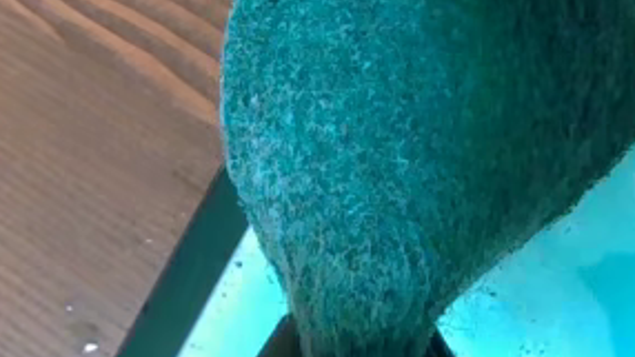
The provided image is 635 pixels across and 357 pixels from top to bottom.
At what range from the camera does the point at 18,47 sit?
258 millimetres

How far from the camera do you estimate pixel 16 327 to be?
9.67 inches

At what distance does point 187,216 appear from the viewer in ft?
0.799

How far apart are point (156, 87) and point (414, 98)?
0.183 meters

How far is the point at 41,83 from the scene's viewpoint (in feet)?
0.838

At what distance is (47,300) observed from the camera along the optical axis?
0.245 m

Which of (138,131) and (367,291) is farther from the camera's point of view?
(138,131)

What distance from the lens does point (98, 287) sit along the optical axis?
0.800 ft

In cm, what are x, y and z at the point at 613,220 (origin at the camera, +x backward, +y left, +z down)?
(-22.4, -9.3, 1.3)

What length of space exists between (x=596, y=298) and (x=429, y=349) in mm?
159

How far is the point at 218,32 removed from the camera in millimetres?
250

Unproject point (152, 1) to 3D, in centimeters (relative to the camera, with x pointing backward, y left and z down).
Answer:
(-25.4, 5.9, -6.3)

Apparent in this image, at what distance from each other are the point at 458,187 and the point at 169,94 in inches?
7.26

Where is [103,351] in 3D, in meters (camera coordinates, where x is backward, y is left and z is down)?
(-0.241, 0.068, 0.054)

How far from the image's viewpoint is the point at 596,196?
226 millimetres

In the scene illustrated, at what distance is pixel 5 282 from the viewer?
0.814 feet

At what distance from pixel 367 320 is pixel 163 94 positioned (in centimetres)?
18.9

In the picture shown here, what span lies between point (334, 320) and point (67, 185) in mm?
194

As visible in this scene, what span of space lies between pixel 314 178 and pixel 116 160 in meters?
0.182
